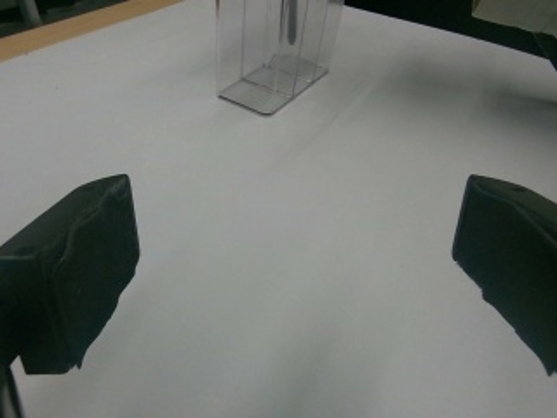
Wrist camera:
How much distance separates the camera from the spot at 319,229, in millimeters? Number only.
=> 245
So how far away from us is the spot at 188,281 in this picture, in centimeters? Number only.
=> 20.6
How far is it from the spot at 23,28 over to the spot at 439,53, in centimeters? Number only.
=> 177.3
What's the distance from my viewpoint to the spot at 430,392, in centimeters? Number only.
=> 17.7
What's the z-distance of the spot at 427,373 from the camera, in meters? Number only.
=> 0.184
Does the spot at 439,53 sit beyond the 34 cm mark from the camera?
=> Yes.
